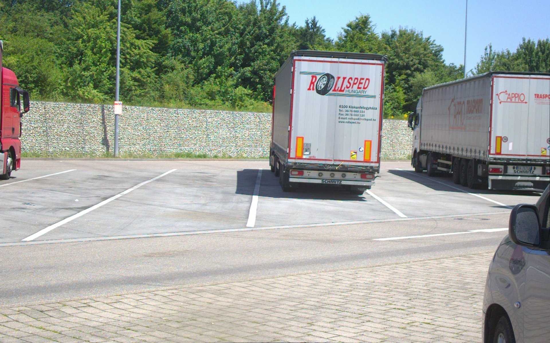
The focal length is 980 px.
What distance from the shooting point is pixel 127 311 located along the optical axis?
8153 millimetres

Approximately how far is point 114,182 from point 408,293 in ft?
68.8

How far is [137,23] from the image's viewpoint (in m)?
54.9

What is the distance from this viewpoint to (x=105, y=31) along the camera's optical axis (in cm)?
5129

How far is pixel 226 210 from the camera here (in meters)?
22.4

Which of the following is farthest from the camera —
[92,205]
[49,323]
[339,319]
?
[92,205]

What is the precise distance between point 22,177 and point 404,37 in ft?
157

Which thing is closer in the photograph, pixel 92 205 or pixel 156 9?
pixel 92 205

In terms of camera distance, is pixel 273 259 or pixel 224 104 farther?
pixel 224 104

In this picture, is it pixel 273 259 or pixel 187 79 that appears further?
pixel 187 79

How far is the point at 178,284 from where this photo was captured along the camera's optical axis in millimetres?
10660

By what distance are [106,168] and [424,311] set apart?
3062 cm

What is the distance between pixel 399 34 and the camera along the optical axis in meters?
73.3

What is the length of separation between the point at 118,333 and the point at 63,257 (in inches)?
248

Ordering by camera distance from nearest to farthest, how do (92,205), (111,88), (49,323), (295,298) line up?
(49,323) → (295,298) → (92,205) → (111,88)

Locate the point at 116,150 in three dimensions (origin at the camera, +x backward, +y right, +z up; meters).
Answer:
(-48.26, -7.70, 0.86)

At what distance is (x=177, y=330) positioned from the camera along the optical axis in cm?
740

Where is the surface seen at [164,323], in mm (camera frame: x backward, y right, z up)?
(-7705, -856, -1216)

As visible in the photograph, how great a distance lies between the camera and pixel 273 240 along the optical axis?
16.2 meters

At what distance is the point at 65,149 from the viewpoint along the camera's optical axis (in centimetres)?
4618

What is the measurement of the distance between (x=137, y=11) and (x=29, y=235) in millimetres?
39731

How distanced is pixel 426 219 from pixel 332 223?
2.87 meters

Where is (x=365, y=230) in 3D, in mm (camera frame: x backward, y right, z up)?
(-18579, 1754, -1179)
